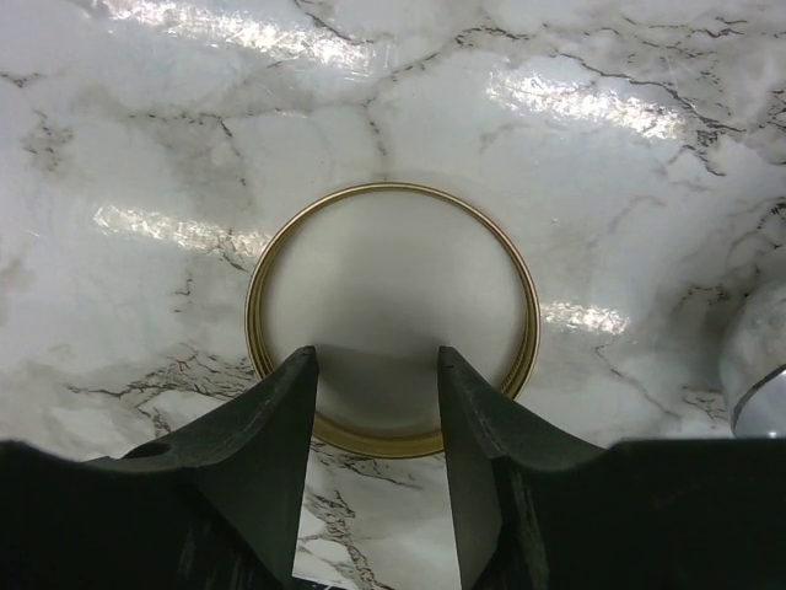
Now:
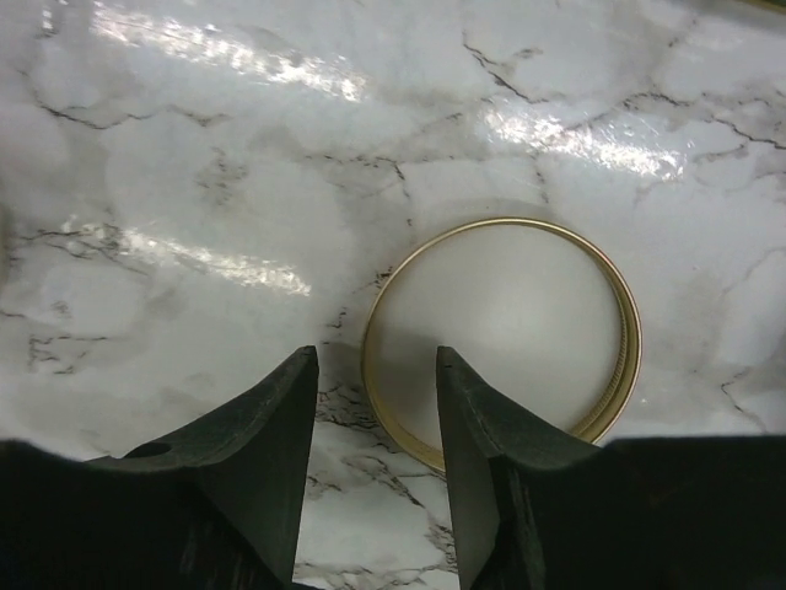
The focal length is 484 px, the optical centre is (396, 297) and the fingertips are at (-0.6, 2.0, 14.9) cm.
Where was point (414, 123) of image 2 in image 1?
[234, 74]
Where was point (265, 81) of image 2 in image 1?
[76, 35]
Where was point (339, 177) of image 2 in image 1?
[165, 137]
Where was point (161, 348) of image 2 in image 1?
[17, 320]
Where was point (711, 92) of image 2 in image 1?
[553, 23]
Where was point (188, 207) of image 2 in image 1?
[19, 173]
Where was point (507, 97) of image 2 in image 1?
[329, 40]
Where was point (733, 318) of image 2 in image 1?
[602, 276]
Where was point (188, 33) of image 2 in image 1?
out of view
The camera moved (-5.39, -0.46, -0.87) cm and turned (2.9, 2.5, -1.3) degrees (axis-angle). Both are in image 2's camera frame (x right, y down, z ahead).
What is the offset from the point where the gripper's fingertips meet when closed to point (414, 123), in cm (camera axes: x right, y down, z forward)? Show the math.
In image 1: (234, 74)
Lens distortion: small
With the camera's turn undone = (234, 74) rotated by (-2.9, -2.5, 1.3) degrees = (219, 96)
Shift in x = 219 - 414 = -195 px
Pixels from centre = 219 - 396 = -177 px
Depth = (focal length * move right - pixels from centre * move ahead) / shift = (484 * (-5.39) - (-177) * (-0.87)) / (-195) = (-2608.76 - 153.99) / (-195) = -2762.75 / (-195) = 14.2 cm
Right of the camera = (x - centre x) * depth / focal length = (414 - 396) * 14.2 / 484 = 0.5 cm
Down from the camera = (y - centre y) * depth / focal length = (123 - 297) * 14.2 / 484 = -5.1 cm
From the fingertips = (right, down, depth) - fingertips = (0.5, -5.1, 14.2) - (-0.6, 2.0, 14.9) = (1.1, -7.1, -0.7) cm
Between the fingers? no
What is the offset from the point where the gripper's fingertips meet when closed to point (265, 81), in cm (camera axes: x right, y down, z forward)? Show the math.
In image 1: (76, 35)
Lens distortion: small
With the camera's turn undone = (76, 35) rotated by (-2.9, -2.5, 1.3) degrees = (60, 51)
Shift in x = 60 - 265 = -205 px
Pixels from centre = 60 - 396 = -336 px
Depth = (focal length * move right - pixels from centre * move ahead) / shift = (484 * (-5.39) - (-336) * (-0.87)) / (-205) = (-2608.76 - 292.32) / (-205) = -2901.08 / (-205) = 14.2 cm
Right of the camera = (x - centre x) * depth / focal length = (265 - 396) * 14.2 / 484 = -3.8 cm
Down from the camera = (y - centre y) * depth / focal length = (81 - 297) * 14.2 / 484 = -6.3 cm
From the fingertips = (right, down, depth) - fingertips = (-3.8, -6.3, 14.2) - (-0.6, 2.0, 14.9) = (-3.2, -8.3, -0.7) cm
Between the fingers? no
